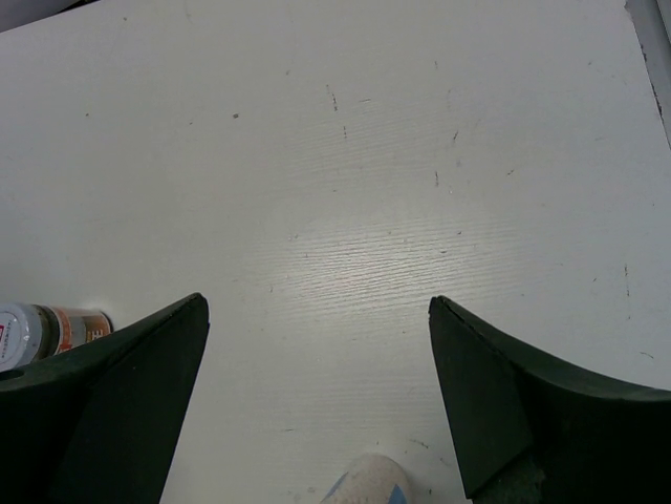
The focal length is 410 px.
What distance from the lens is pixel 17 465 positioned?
0.063m

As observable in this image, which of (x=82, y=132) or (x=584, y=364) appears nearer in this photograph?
(x=584, y=364)

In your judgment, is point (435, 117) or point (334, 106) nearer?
point (435, 117)

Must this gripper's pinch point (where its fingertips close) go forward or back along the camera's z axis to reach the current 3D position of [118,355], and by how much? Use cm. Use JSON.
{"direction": "back", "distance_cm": 6.0}

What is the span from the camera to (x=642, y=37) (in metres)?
0.357

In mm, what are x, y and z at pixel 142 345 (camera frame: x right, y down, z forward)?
(-47, 21, 99)

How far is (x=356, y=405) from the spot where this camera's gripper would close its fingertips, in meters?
0.235

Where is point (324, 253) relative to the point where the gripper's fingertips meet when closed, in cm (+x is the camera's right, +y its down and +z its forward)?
(-0.4, -2.1, 24.1)

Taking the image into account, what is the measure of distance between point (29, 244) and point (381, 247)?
1.387 feet

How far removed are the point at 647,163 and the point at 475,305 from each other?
183 millimetres

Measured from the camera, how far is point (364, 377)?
14.11 inches

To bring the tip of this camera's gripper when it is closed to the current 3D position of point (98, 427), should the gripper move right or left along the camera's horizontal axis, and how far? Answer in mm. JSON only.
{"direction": "left", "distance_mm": 41}

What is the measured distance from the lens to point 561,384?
7.0cm

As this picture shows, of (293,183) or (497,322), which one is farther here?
(293,183)

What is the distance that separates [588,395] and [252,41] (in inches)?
19.62

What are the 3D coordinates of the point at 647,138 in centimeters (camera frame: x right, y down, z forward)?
(26.0, -10.0, 33.9)

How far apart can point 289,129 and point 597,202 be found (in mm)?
293

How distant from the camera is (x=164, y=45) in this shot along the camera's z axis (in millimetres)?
494

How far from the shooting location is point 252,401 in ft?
1.246

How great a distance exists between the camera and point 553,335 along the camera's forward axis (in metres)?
0.327

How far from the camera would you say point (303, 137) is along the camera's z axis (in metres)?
0.421

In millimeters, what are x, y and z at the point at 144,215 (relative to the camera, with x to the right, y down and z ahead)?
(-212, -47, 452)

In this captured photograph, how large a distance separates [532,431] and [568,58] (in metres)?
0.405

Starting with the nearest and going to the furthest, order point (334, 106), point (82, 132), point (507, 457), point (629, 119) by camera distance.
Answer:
1. point (507, 457)
2. point (629, 119)
3. point (334, 106)
4. point (82, 132)

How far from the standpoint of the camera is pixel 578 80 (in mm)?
363

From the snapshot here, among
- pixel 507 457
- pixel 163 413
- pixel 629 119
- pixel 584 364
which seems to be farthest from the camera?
pixel 629 119
